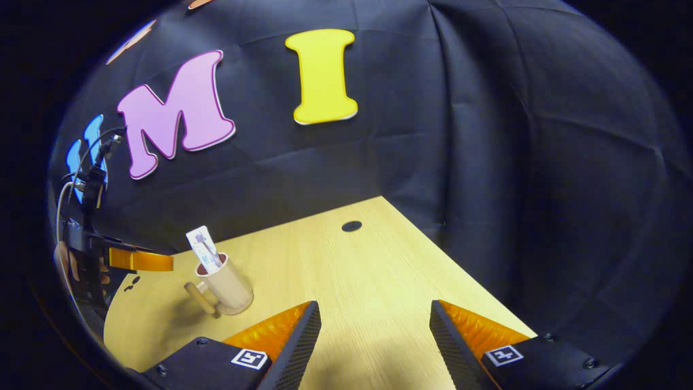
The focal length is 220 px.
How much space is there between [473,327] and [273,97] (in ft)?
1.992

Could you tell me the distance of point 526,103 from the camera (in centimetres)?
34.5

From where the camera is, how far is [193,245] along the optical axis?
1.100ft

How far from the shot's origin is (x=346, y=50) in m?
0.476

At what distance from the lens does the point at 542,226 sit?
370mm

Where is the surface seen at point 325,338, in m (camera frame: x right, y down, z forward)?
(-0.038, 0.234, 0.256)

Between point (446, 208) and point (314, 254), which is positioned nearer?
point (314, 254)

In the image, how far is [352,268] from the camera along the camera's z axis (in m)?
0.407

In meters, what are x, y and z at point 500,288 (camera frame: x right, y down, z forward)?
(0.488, 0.333, 0.517)

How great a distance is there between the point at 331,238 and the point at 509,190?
1.607 ft

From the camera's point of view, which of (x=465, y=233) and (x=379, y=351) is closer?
(x=379, y=351)

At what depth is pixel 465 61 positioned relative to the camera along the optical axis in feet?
1.480

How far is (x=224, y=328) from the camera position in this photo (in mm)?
291

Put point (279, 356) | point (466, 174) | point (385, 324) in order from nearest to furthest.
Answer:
point (279, 356), point (385, 324), point (466, 174)

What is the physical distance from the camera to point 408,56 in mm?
512

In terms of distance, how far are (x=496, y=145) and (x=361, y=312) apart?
0.540 meters

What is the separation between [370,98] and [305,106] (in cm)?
17.7

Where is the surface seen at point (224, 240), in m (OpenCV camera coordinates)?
(-0.419, 0.164, 0.654)

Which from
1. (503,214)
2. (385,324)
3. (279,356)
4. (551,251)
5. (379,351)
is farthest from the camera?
(503,214)

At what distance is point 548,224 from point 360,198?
0.560 metres

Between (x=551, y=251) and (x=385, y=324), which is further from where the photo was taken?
(x=551, y=251)

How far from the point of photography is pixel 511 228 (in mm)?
471

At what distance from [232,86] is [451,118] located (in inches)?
23.95
